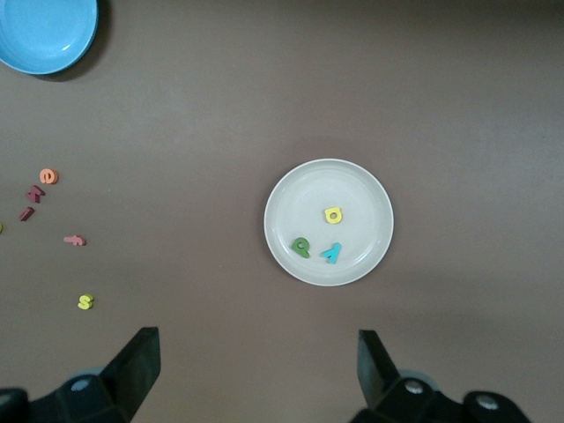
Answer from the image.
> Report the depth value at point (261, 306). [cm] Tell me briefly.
In this image, the depth of point (261, 306) is roughly 57.3cm.
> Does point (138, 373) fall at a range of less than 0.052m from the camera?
Nope
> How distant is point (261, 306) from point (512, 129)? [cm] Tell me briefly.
Point (261, 306) lies at a distance from point (512, 129) of about 48.1cm.
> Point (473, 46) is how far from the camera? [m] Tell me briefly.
In this image, the depth of point (473, 46) is roughly 0.503m.
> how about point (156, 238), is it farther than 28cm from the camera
Yep
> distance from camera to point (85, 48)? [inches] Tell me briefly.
In this image, the depth of point (85, 48) is roughly 20.7in.
